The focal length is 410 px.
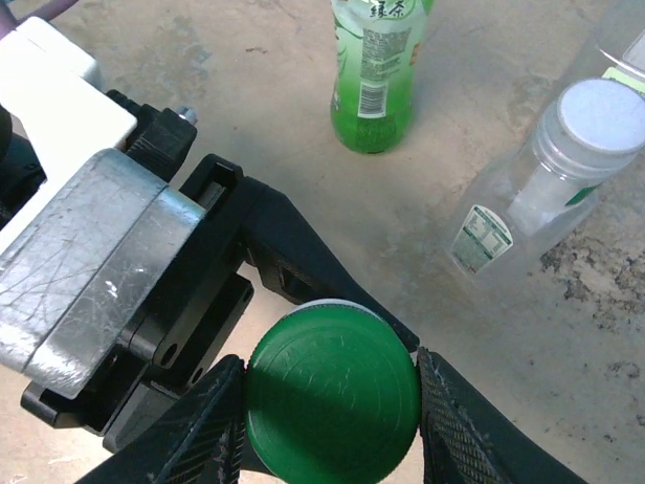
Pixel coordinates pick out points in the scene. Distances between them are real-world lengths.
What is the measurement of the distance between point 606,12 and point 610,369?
1.155 ft

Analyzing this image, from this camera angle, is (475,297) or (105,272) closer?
(105,272)

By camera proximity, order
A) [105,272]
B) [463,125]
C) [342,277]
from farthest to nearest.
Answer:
[463,125] > [342,277] > [105,272]

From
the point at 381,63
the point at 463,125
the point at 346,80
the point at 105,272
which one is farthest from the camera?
the point at 463,125

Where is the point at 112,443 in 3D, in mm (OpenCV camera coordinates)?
(-59, 56, 115)

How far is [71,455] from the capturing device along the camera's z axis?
27.6cm

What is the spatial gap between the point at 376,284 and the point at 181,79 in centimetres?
27.4

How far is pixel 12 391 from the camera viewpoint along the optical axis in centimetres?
29.3

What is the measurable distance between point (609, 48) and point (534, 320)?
0.18 metres

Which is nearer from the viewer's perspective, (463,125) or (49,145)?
(49,145)

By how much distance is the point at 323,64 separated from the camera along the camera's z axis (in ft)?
1.29

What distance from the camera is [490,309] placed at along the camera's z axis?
29.9cm

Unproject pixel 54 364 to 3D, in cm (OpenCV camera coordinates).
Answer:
(-4.4, 2.0, 6.7)

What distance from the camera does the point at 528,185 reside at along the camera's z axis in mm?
203

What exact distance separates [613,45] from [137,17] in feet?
1.43

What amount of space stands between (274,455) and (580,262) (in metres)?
0.30

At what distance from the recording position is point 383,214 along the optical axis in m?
0.33

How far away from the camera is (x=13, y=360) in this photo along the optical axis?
67 millimetres

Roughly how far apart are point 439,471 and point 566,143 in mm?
147

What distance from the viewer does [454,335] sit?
293 millimetres

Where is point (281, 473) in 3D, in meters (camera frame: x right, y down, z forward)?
(-0.009, 0.048, 0.085)

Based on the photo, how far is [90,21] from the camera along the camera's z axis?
0.43 m

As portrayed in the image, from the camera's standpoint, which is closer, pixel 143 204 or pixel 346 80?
pixel 143 204
